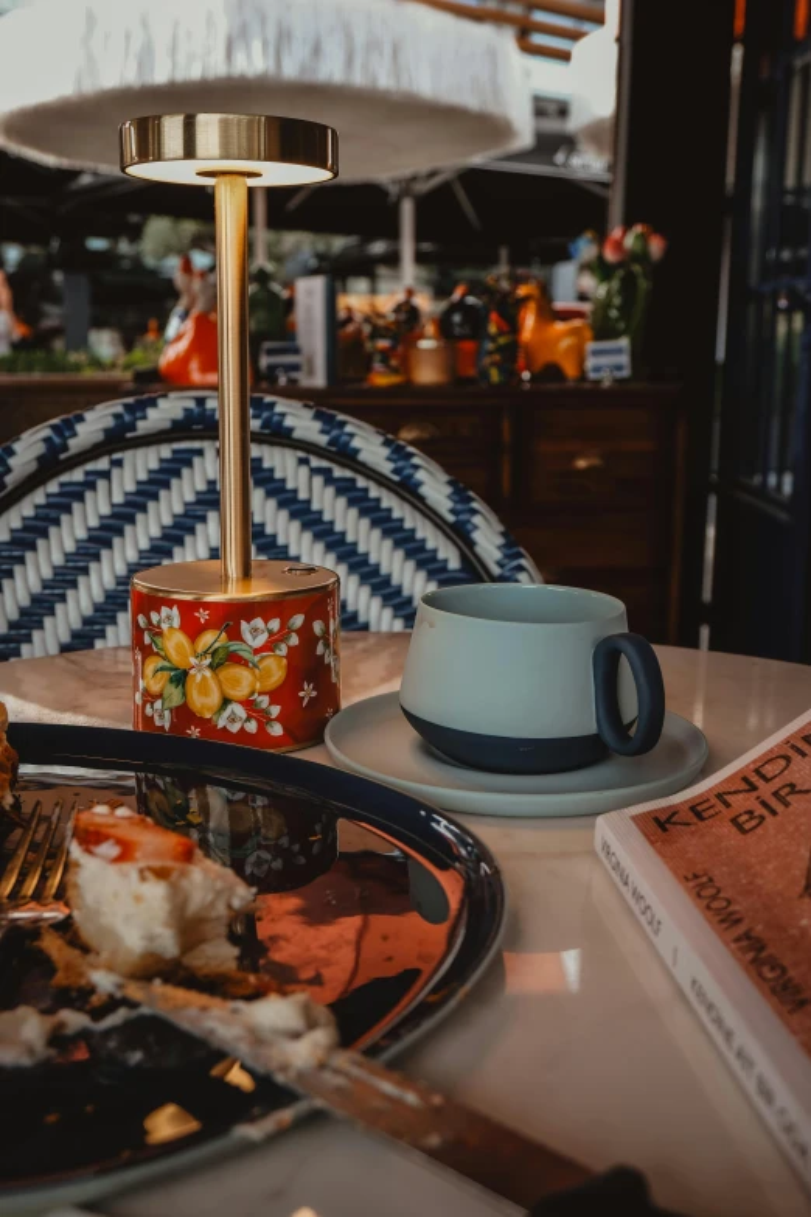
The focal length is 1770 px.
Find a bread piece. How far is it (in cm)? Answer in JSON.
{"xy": [149, 896], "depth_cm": 56.8}
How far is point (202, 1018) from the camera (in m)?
0.533
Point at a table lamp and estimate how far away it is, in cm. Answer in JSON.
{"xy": [232, 603], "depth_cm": 77.0}
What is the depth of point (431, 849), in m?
0.654
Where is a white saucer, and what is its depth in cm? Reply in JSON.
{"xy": [507, 793], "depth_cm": 71.7}
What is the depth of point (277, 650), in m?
0.779
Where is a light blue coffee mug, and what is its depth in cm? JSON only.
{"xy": [530, 676], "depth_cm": 71.8}
